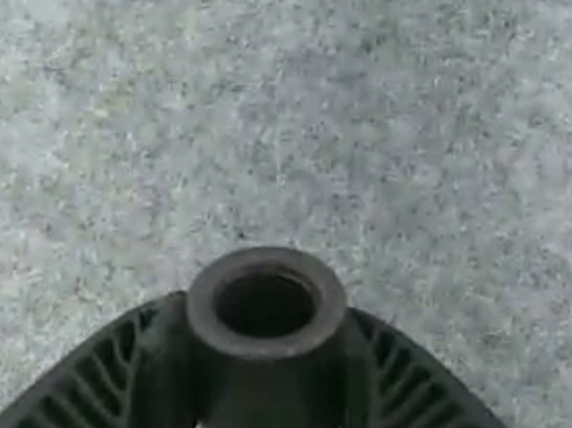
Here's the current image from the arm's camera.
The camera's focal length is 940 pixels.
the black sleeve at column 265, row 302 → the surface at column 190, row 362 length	1.4 cm
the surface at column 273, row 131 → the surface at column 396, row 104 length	3.2 cm
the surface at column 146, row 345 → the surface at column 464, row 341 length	11.8 cm
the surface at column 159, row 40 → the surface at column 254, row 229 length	5.7 cm
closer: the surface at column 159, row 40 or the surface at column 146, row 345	the surface at column 146, row 345
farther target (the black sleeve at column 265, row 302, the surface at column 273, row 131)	the surface at column 273, row 131
